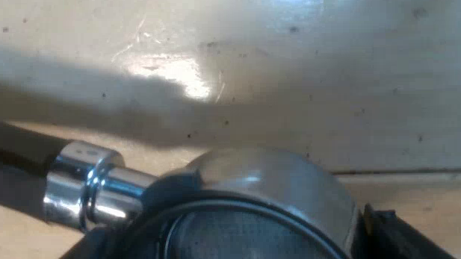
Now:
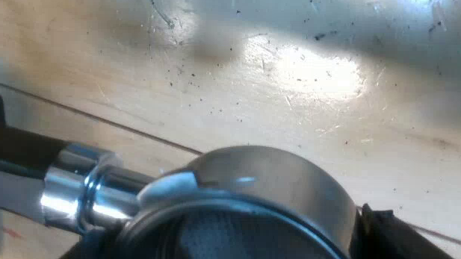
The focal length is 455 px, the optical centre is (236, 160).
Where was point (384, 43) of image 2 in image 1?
out of view
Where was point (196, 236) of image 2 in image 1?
moved
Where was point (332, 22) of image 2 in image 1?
out of view
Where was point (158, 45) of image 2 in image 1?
out of view
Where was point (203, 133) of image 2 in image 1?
out of view
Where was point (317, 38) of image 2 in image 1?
out of view
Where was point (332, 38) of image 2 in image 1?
out of view
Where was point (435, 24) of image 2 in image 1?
out of view
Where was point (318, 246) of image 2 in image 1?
on the gripper
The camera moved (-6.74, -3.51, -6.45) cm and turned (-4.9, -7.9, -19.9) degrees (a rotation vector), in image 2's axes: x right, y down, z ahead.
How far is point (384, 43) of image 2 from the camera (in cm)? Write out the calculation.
Same point in image 1: out of view, so can't triangulate
Depth by eye ≈ 19.9 cm
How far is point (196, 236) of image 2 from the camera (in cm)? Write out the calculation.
Same point in image 1: it moved, so can't triangulate
Depth by eye ≈ 12.0 cm
